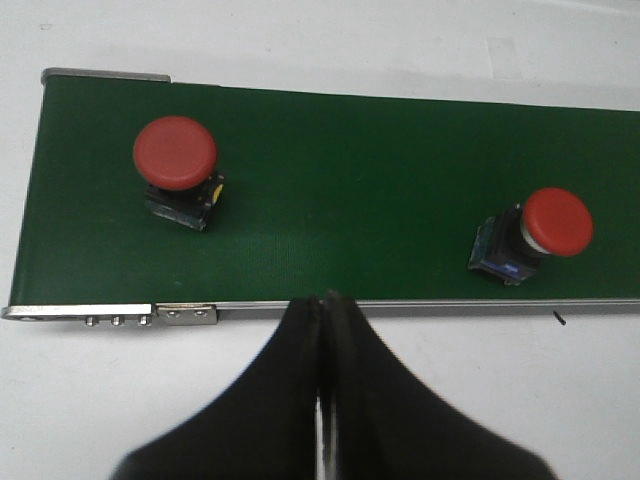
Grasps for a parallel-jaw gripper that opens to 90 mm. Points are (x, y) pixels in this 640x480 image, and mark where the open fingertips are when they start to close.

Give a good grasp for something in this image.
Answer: [[121, 185], [237, 164]]

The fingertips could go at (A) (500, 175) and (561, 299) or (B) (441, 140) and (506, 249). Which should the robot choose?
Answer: A

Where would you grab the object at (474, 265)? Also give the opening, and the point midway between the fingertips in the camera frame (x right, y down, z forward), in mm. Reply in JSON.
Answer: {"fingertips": [[491, 183], [568, 291]], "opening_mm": 75, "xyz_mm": [122, 11, 288]}

